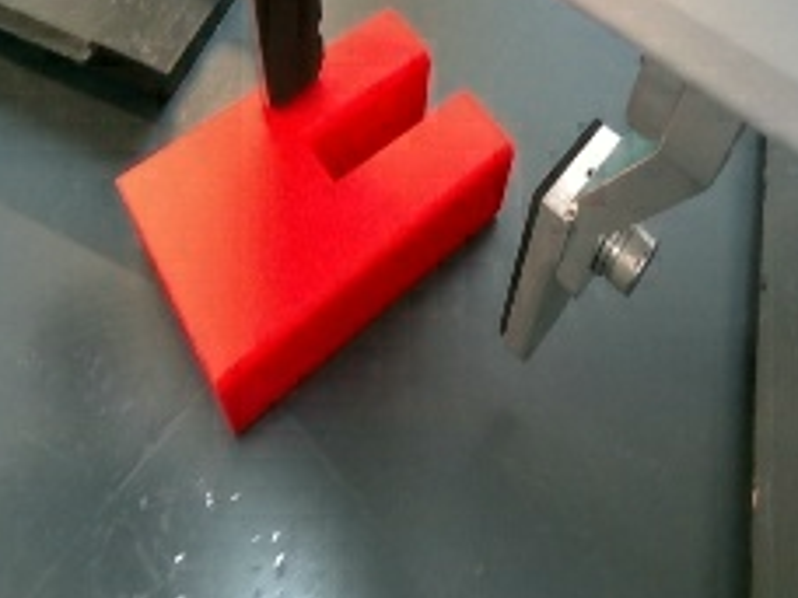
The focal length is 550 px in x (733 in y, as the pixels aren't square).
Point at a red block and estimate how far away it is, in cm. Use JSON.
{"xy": [274, 239], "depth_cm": 14.8}
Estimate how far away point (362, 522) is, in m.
0.14
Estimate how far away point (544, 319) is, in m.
0.13
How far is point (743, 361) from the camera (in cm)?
16.2
